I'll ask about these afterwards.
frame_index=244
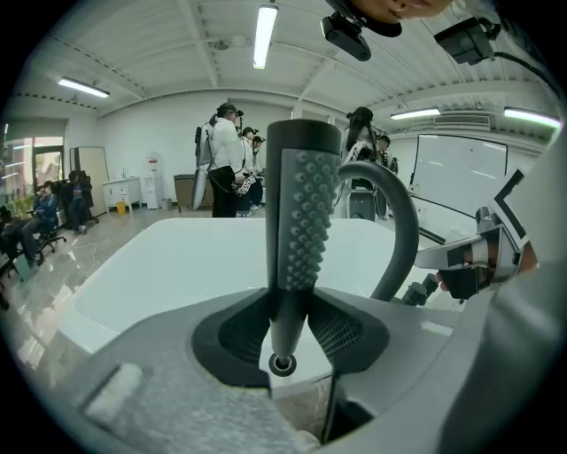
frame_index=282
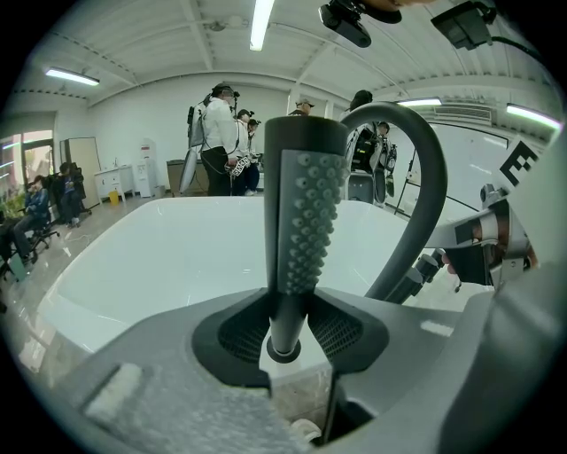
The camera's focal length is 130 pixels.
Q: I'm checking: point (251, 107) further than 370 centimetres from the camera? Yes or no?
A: No
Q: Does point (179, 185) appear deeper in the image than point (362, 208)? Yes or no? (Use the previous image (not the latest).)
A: Yes
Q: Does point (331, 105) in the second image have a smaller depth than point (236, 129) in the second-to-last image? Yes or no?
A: No
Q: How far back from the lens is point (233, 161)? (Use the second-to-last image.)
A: About 109.9 centimetres
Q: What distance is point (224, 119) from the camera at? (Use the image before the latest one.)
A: About 101.2 centimetres
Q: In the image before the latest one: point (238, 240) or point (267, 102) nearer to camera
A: Point (238, 240)
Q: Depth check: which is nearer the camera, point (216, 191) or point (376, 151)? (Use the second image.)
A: Point (376, 151)
